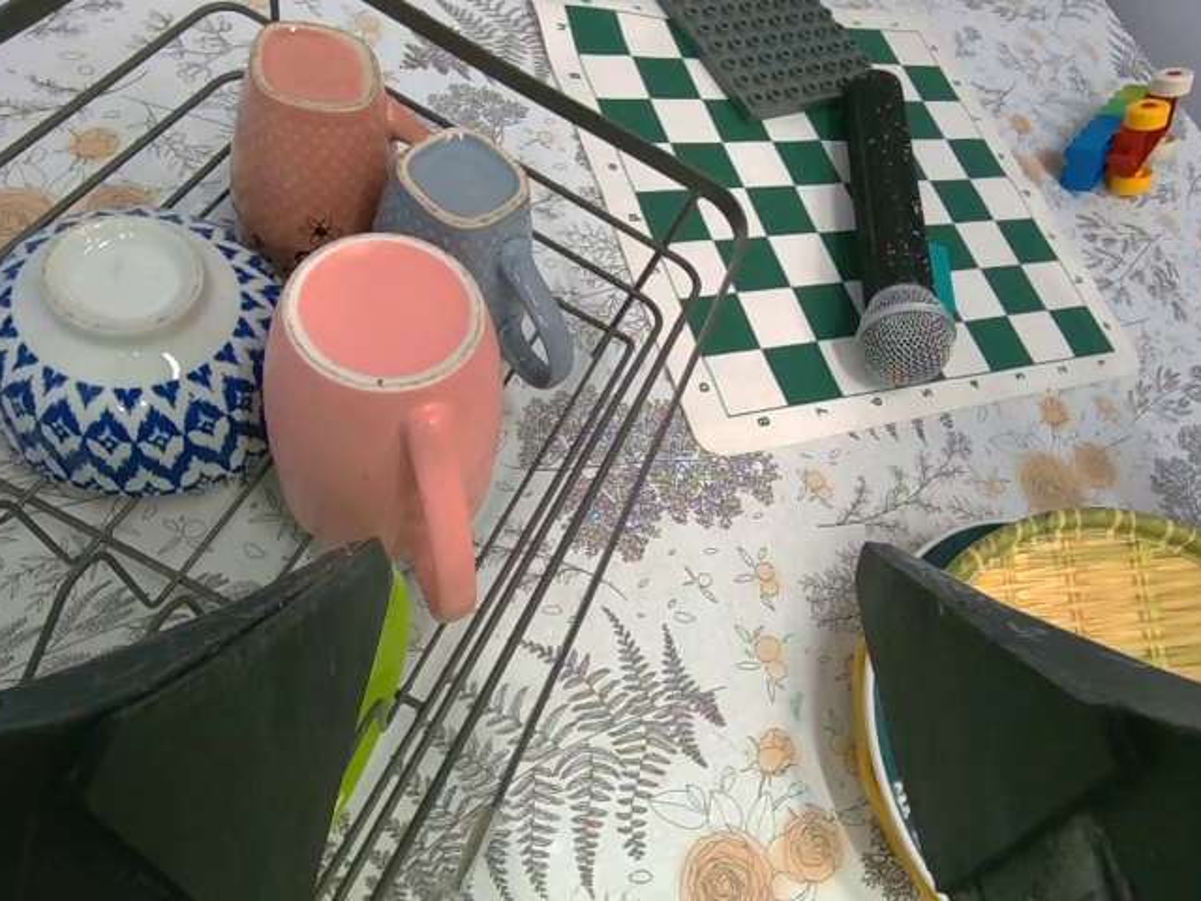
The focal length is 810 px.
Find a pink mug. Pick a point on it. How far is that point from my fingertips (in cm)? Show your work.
Where the fingertips would meet: at (616, 561), depth ≈ 14.9 cm
Pink mug: at (383, 370), depth ≈ 22.7 cm
Forward = object depth - fingertip depth = 22.7 - 14.9 = 7.8 cm
Right of the fingertips ≈ -6.7 cm
Down from the fingertips ≈ -4.4 cm
Total distance = √(forward² + right² + down²) = √(7.8² + (-6.7)² + (-4.4)²) = 11.2 cm
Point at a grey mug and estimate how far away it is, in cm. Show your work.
Position in the image: (456, 198)
Edge pixels: (403, 153), (561, 313)
Size in the image = √((561 - 403)² + (313 - 153)²) = 225 px
Actual size ≈ 8.0 cm
Depth = focal length × actual size / size in the image = 810 × 8.0 / 225 = 28.8 cm
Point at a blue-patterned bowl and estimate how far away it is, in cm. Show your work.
Position in the image: (130, 299)
Edge pixels: (113, 492), (134, 209)
Size in the image = √((134 - 113)² + (492 - 209)²) = 284 px
Actual size ≈ 9.9 cm
Depth = focal length × actual size / size in the image = 810 × 9.9 / 284 = 28.2 cm
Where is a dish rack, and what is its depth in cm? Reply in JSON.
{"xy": [374, 864], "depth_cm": 28.6}
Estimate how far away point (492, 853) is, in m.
0.298
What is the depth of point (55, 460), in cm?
27.8
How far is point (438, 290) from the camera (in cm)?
24.4
